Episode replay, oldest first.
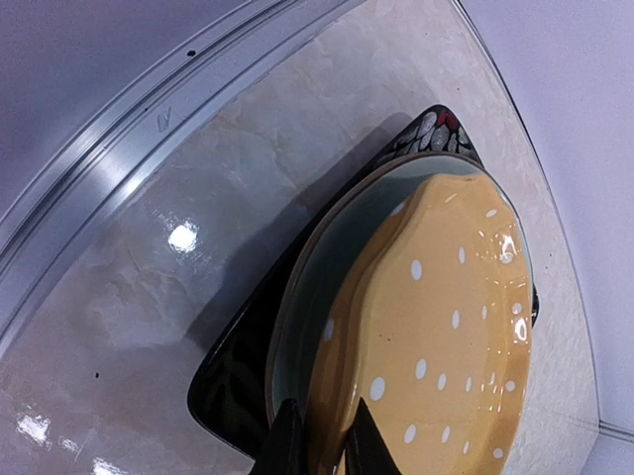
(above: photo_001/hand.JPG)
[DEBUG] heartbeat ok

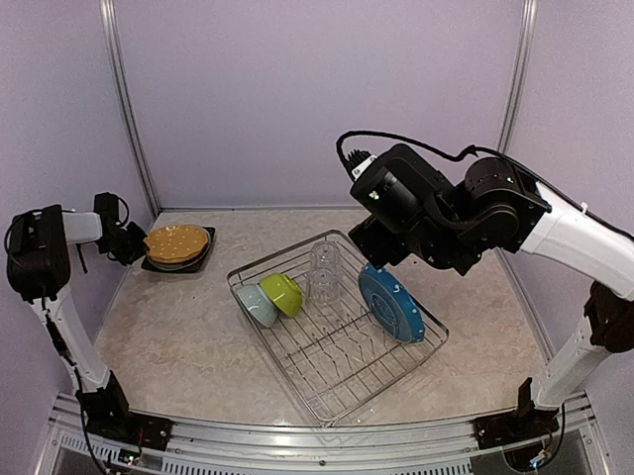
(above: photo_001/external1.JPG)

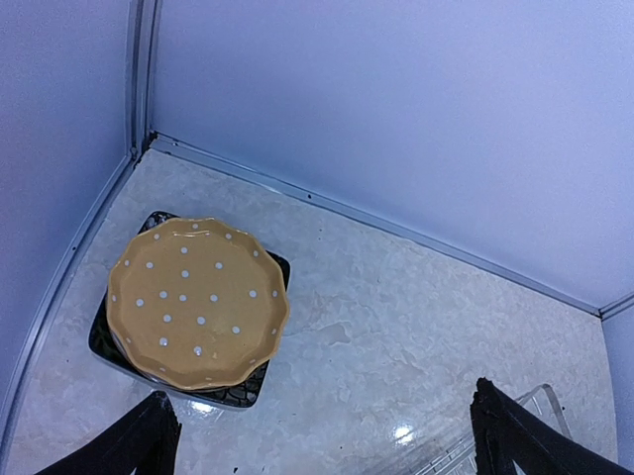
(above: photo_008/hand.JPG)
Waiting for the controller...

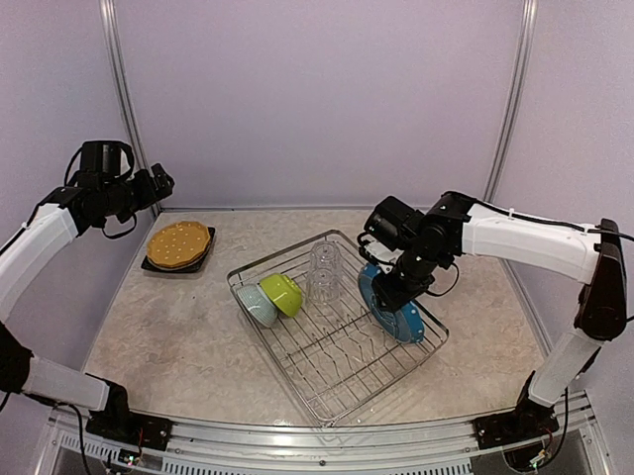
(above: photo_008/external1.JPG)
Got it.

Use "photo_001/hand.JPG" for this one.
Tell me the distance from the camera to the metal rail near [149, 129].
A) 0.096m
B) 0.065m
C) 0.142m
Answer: C
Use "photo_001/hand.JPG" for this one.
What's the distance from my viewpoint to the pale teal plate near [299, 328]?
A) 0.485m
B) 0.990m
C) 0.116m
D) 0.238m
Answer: C
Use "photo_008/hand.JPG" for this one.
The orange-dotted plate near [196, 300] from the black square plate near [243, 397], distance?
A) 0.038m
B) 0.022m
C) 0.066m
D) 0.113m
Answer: D
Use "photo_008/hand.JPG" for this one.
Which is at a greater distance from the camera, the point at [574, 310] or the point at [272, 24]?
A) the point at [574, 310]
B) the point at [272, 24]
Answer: A
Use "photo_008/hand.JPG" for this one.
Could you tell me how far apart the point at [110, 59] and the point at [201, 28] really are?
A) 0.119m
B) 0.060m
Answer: A
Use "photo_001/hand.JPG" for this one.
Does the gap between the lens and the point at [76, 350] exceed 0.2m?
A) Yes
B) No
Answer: B
